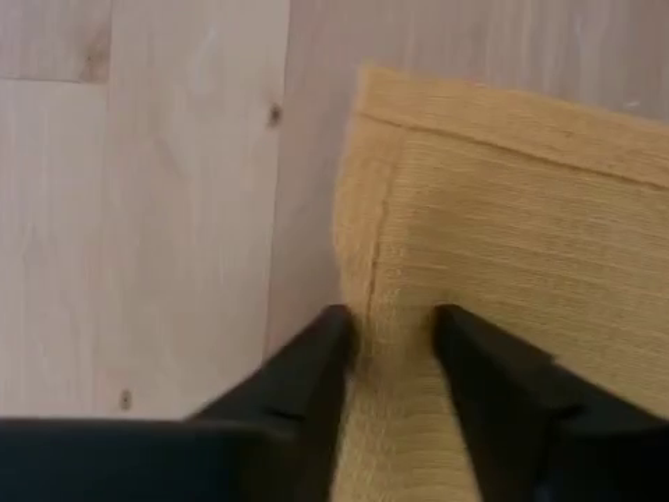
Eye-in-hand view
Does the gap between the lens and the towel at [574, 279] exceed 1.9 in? yes
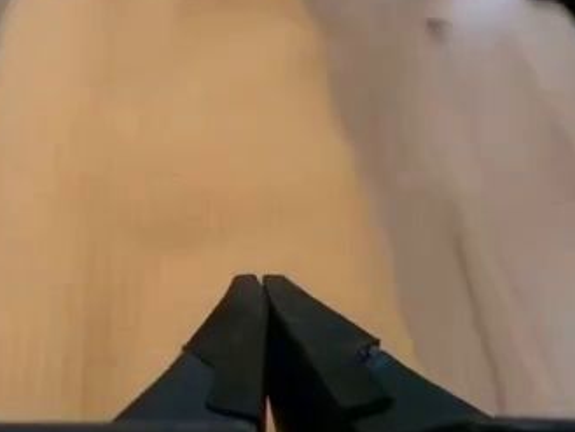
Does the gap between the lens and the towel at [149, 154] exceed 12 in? no
